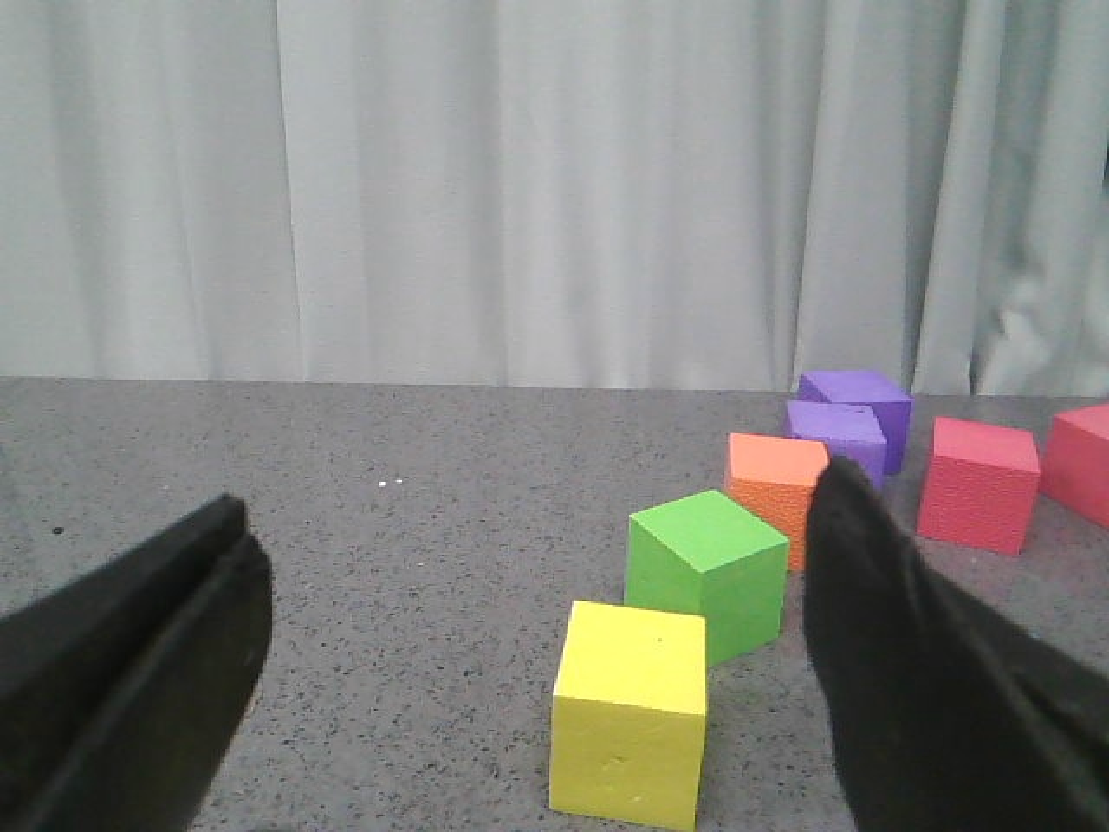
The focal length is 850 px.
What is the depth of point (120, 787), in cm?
7.1
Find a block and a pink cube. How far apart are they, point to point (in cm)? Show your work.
Block: pixel (629, 711), depth ≈ 33.1 cm
Pink cube: pixel (983, 467), depth ≈ 52.6 cm
Difference across the image ≈ 24.6 cm
Depth difference = 52.6 - 33.1 = 19.5 cm
Straight-line distance = √(difference across the image² + depth difference²) = √(24.6² + 19.5²) = 31.4 cm
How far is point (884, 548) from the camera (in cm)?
8.9
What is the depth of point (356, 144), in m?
0.707
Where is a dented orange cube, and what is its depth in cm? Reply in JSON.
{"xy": [771, 475], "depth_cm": 50.5}
